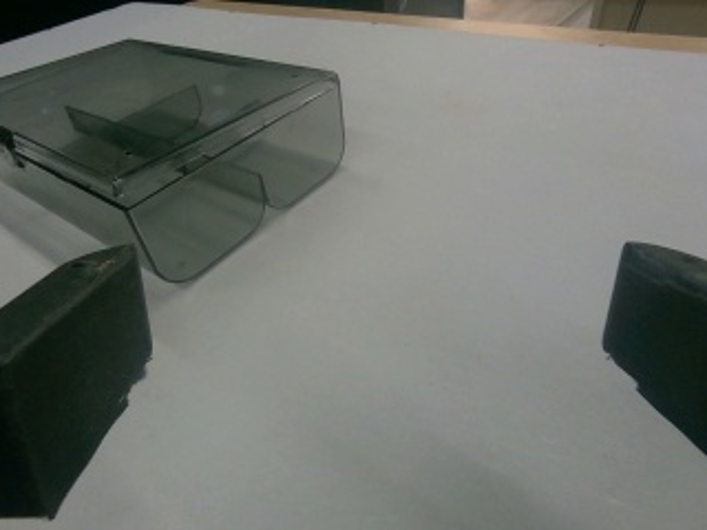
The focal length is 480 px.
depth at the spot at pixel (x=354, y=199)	235mm.
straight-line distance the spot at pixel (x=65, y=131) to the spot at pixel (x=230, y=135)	78mm.
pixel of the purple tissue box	Not in this picture.
